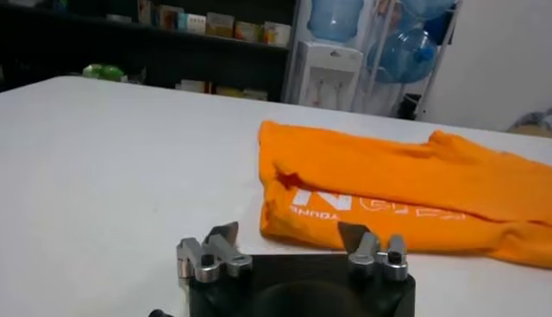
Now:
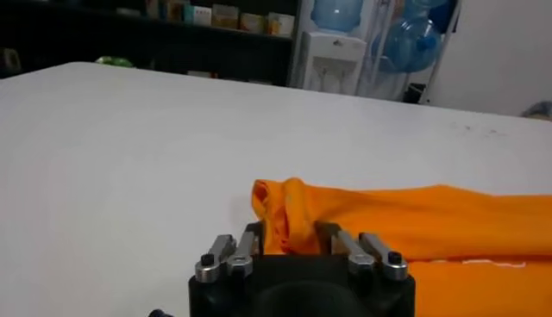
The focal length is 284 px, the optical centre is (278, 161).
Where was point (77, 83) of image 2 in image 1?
[62, 101]
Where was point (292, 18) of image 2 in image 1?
[289, 28]
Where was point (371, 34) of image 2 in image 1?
[367, 45]
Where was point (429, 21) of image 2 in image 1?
[425, 33]
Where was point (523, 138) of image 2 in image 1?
[538, 160]
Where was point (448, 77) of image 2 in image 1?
[442, 87]
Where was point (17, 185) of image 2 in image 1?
out of view
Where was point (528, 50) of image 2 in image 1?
[519, 62]
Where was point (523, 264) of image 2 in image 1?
out of view
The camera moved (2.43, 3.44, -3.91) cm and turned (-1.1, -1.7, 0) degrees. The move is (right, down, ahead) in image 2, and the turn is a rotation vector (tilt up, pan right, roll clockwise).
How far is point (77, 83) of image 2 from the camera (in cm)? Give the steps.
Match in image 1: (62, 101)
Lens distortion: small
Without the rotation = (62, 101) rotated by (1.1, 1.7, 0) degrees = (74, 97)
Disparity in y = 97 - 83 = 14 px
Pixels from centre = 97 - 161 = -64 px
Depth = (focal length × move down - pixels from centre × move ahead) / disparity = (284 × 3.44 - (-64) × (-3.91)) / 14 = (976.96 - 250.24) / 14 = 726.72 / 14 = 51.9 cm
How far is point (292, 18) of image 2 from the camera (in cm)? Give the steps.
Match in image 1: (289, 28)
Lens distortion: small
Without the rotation = (289, 28) rotated by (1.1, 1.7, 0) degrees = (298, 21)
Disparity in x = 298 - 292 = 6 px, too small to triangulate
Depth by eye ≈ 149.5 cm
